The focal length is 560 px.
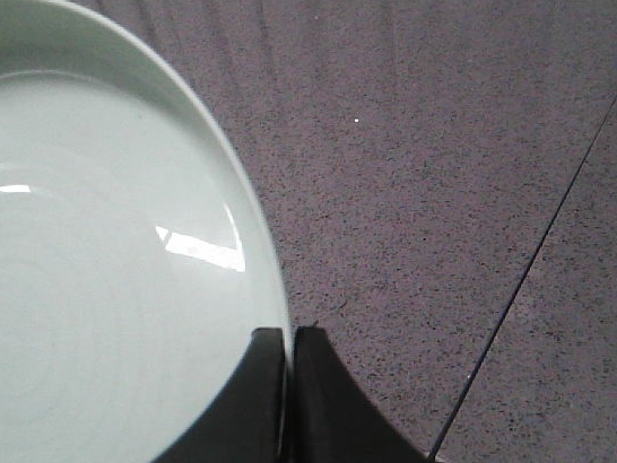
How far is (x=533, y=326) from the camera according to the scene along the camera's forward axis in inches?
14.96

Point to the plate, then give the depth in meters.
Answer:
[67, 269], 0.150 meters

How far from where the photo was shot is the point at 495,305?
39.6 cm

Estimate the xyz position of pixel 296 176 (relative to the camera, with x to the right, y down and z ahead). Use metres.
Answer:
(-0.011, -0.050, 0.507)

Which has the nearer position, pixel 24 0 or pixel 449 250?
pixel 24 0

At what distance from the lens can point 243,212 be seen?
0.140 metres

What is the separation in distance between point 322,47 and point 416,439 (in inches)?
19.69

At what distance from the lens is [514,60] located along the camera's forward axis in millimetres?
627

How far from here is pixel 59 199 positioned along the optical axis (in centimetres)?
15.0

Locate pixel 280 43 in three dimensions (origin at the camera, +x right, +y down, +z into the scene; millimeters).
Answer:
(-36, -244, 719)

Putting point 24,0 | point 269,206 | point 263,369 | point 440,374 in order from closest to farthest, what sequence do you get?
point 263,369
point 24,0
point 440,374
point 269,206

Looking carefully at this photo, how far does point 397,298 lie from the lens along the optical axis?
41.6cm

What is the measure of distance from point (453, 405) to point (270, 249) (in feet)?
0.839

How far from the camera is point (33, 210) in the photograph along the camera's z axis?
0.496 ft

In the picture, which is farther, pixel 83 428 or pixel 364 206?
pixel 364 206

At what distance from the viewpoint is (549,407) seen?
0.339 meters

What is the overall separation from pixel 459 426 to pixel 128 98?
0.282 metres

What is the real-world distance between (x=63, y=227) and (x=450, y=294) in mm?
314
